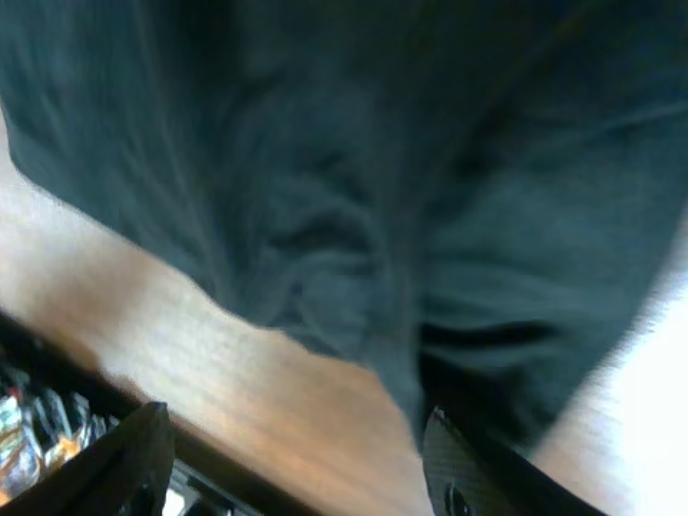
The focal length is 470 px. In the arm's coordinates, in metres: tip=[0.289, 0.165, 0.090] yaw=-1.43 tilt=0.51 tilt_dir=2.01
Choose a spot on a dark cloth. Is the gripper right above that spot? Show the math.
Dark cloth: at (406, 166)
Going straight down, the gripper lands at: (424, 230)
Offset right in the picture ≈ -0.010 m
Offset up in the picture ≈ 0.021 m
Picture right, in the arm's axes = (cos(yaw), sin(yaw)) = (cos(-1.43), sin(-1.43)) = (0.140, -0.990)
Picture up, in the arm's axes = (-sin(yaw), cos(yaw)) = (0.990, 0.140)
Move = offset right · picture right + offset up · picture up = -0.010 · (0.140, -0.990) + 0.021 · (0.990, 0.140) = (0.019, 0.013) m
New position = tip + move = (0.289, 0.165) + (0.019, 0.013) = (0.308, 0.178) m
Length of the move = √(0.019² + 0.013²) = 0.023 m
Lined up (within 0.02 m)? 0.023 ≥ 0.02, so no
